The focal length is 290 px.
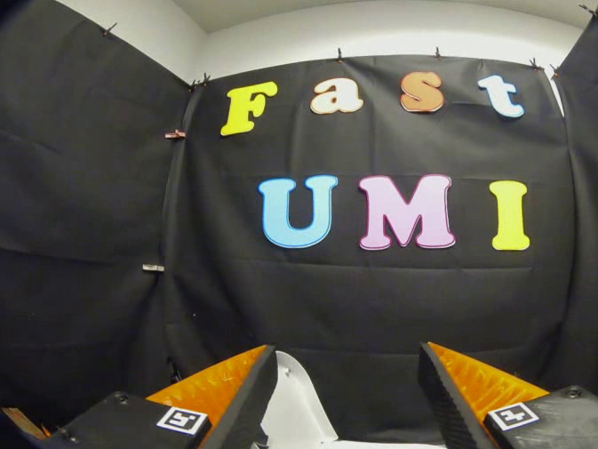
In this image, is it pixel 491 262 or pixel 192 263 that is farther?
pixel 192 263

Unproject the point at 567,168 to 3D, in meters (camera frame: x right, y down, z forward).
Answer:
(1.148, -0.302, 0.847)

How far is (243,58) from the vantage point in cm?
197.4

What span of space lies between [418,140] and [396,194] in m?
0.320

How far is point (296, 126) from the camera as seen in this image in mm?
1259

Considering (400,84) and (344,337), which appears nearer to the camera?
(344,337)

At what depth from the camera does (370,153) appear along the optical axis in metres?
1.130

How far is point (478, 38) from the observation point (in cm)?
130.0

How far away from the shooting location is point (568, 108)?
2.798ft

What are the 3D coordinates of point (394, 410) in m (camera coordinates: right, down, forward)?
(0.315, 0.790, 0.825)

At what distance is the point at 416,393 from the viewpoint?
81.5 centimetres

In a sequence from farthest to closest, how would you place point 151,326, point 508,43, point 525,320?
point 508,43
point 151,326
point 525,320

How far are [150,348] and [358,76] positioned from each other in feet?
5.683

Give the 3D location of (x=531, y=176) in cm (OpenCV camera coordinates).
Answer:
(93.9, -24.1, 90.2)

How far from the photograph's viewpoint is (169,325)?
106.1cm

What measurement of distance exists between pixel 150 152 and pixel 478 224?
1.408 metres

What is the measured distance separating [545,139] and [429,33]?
1.217 meters

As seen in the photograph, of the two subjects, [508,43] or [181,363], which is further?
[508,43]

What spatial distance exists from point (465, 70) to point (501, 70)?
0.243 meters

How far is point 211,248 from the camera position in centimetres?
110.3

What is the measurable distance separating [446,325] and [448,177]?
642 mm

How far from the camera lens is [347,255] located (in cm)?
98.4

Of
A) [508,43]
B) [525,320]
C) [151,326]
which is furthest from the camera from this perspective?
[508,43]
